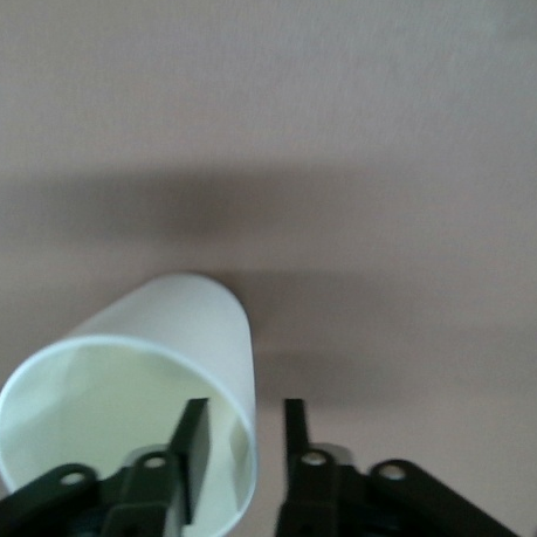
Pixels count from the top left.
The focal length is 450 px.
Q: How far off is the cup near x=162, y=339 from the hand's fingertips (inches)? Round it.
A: 2
